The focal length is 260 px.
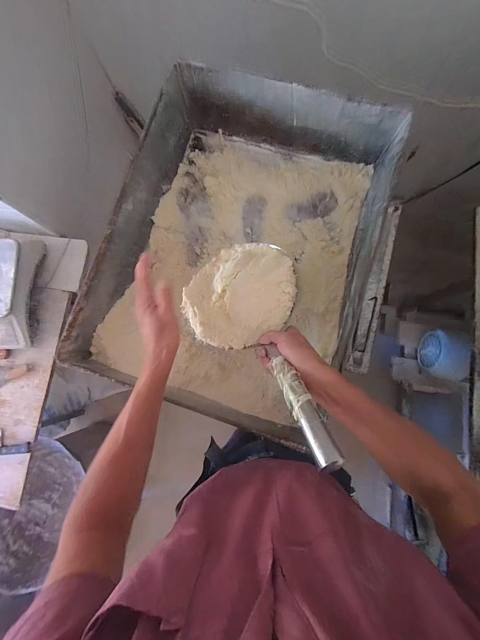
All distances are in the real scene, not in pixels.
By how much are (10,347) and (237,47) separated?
1.222m

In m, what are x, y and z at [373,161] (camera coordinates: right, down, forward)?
(0.338, -0.401, 0.652)

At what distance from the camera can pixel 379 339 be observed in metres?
1.391

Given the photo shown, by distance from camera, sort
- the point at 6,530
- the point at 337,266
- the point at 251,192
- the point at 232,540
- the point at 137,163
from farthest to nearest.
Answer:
1. the point at 6,530
2. the point at 251,192
3. the point at 337,266
4. the point at 137,163
5. the point at 232,540

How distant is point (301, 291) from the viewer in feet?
2.015

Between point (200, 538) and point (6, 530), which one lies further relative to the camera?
point (6, 530)

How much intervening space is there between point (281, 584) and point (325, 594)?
3.3cm

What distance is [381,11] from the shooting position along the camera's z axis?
0.965 meters

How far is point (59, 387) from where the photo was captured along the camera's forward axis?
130.0 cm

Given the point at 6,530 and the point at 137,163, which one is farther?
the point at 6,530

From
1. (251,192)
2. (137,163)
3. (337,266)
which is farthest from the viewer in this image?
(251,192)

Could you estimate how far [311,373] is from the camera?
408mm

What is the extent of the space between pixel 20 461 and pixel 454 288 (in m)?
1.655

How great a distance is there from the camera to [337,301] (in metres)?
0.582

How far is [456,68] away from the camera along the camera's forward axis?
886mm

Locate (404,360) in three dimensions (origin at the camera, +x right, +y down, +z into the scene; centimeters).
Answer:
(80.0, 19.6, 125.8)

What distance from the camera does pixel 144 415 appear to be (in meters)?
0.389

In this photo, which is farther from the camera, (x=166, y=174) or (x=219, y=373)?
(x=166, y=174)

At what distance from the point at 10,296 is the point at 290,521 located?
2.803 feet

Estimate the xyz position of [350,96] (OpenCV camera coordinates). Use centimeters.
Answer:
(22.9, -46.4, 53.5)

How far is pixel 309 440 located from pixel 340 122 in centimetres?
67.1

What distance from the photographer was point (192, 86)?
2.000 ft

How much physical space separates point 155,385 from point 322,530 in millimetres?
278
